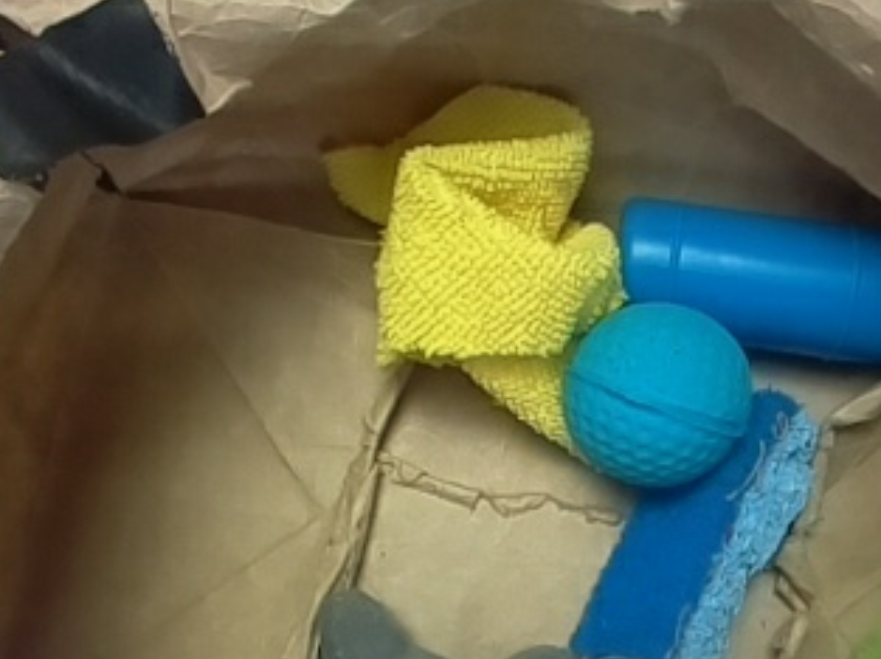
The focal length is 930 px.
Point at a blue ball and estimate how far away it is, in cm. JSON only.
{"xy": [654, 392], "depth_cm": 18.6}
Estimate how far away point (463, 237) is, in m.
0.185
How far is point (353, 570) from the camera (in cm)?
22.8
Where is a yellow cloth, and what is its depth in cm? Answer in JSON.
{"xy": [485, 252], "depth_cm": 18.5}
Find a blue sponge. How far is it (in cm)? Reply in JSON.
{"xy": [699, 564], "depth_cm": 20.2}
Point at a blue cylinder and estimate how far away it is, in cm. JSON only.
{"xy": [809, 285], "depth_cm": 21.2}
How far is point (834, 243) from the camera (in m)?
0.213
